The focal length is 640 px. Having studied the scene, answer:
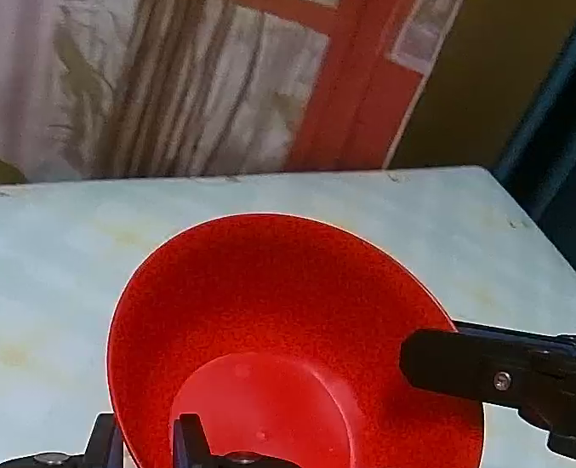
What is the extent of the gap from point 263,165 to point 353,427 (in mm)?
299

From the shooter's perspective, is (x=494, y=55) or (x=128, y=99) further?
(x=494, y=55)

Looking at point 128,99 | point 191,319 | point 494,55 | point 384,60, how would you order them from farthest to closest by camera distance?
point 494,55 > point 384,60 > point 128,99 > point 191,319

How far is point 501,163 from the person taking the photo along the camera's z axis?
0.735 meters

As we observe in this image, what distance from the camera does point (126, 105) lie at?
421mm

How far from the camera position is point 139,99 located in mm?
423

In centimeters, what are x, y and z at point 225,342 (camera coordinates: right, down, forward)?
(-2.2, 3.8, 22.0)

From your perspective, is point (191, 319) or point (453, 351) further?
point (191, 319)

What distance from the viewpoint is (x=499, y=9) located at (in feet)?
1.739

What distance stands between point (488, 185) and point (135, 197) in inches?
13.29

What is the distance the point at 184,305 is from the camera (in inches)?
8.07

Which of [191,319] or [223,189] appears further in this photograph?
[223,189]

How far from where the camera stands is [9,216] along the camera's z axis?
1.094 feet

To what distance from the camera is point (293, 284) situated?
224 mm

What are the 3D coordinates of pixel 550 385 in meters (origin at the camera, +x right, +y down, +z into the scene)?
(0.072, 0.038, 0.157)

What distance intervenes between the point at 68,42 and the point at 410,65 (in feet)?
0.872

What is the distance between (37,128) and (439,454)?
1.105 feet

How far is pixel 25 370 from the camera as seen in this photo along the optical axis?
264 mm

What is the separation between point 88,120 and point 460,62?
0.321 metres

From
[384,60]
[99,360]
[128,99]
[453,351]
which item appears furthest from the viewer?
[384,60]

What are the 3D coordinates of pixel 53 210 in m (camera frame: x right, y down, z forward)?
(-0.134, -0.014, 0.350)

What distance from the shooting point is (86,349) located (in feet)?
0.937

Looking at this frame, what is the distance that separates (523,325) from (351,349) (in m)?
0.251
